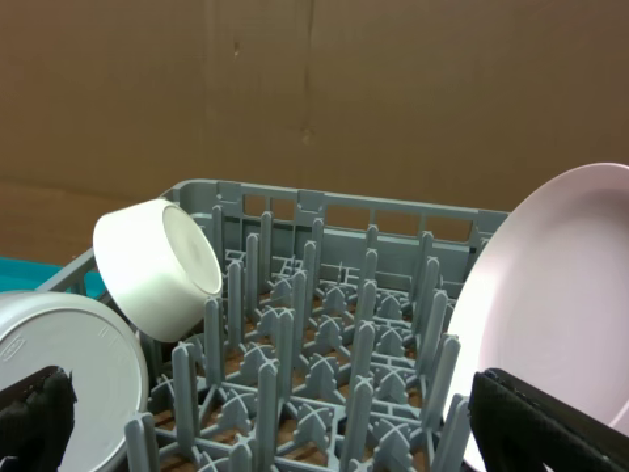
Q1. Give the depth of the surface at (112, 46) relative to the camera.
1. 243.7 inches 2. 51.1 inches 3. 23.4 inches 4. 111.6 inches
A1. 3

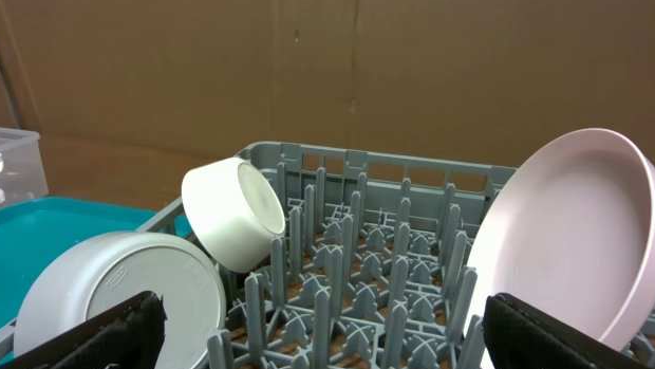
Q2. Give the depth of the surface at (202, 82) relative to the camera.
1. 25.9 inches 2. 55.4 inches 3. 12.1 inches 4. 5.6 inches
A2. 1

